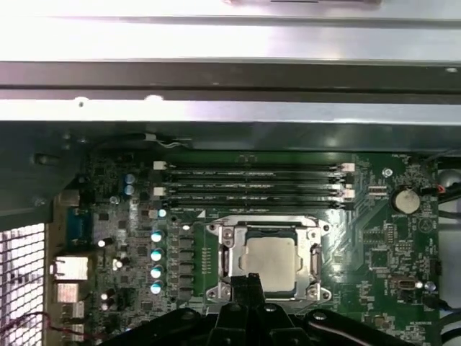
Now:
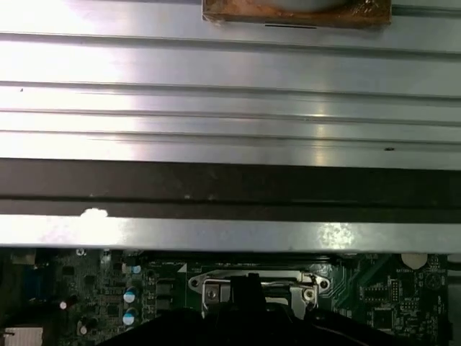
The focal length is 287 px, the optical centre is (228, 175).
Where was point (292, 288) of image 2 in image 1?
[297, 230]
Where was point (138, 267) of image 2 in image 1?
[164, 211]
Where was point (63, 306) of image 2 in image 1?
[101, 244]
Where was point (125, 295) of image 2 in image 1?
[153, 236]
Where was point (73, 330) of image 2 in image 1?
[109, 266]
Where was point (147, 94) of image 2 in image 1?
hidden
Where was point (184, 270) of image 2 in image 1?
[203, 216]
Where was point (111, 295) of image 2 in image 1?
[140, 237]
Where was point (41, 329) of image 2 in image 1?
[86, 258]
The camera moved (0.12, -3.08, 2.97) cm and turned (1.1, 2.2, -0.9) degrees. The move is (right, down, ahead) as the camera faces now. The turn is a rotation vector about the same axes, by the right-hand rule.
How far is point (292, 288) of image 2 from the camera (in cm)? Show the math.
Match in image 1: (297, 230)
Lens distortion: small
With the camera's turn undone = (297, 230) rotated by (-1.1, -2.2, 0.9) degrees = (285, 236)
Shift in y = 236 − 288 = -52 px
Pixels from centre = 236 − 175 = 61 px
Depth = (focal length × move down − pixels from centre × move ahead) / shift = (287 × (-3.08) − 61 × 2.97) / (-52) = (-883.96 − 181.17) / (-52) = -1065.13 / (-52) = 20.5 cm
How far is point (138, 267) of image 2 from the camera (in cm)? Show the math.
Match in image 1: (164, 211)
Lens distortion: small
With the camera's turn undone = (164, 211) rotated by (-1.1, -2.2, 0.9) degrees = (152, 216)
Shift in y = 216 − 267 = -51 px
Pixels from centre = 216 − 175 = 41 px
Depth = (focal length × move down − pixels from centre × move ahead) / shift = (287 × (-3.08) − 41 × 2.97) / (-51) = (-883.96 − 121.77) / (-51) = -1005.73 / (-51) = 19.7 cm
